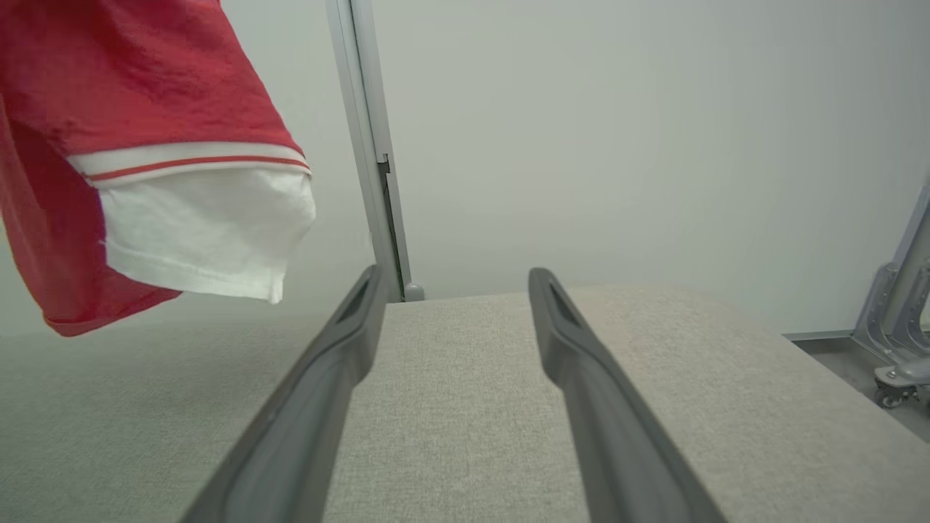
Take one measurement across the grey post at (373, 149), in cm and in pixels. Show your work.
Physical span ~ 6.6 cm
Endpoints: (354, 153), (392, 147)
Apparent span = sqrt((392 - 354)**2 + (153 - 147)**2) = 38 px
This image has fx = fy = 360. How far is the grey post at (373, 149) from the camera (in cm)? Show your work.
Depth = focal length * physical span / apparent span = 360 * 6.6 / 38 = 62.5 cm
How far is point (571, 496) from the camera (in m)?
0.197
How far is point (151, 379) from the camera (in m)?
0.317
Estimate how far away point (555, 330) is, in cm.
8.3
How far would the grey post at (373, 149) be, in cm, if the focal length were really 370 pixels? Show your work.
Depth = focal length * physical span / apparent span = 370 * 6.6 / 38 = 64.3 cm
